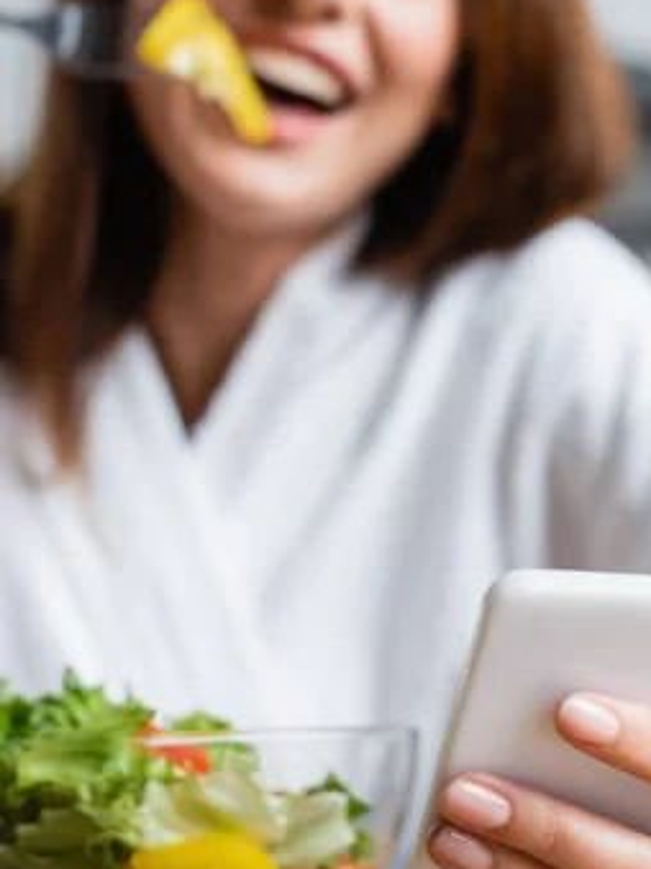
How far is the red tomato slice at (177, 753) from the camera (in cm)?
76.8
